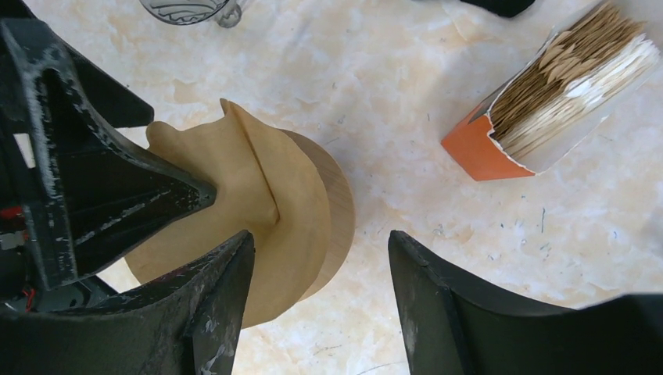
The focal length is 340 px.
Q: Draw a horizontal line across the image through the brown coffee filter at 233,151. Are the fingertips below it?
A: Yes.
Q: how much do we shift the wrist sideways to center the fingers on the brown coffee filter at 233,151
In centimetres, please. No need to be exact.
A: 4 centimeters to the left.
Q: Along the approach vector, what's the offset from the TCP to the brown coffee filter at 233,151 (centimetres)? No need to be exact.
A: 4 centimeters.
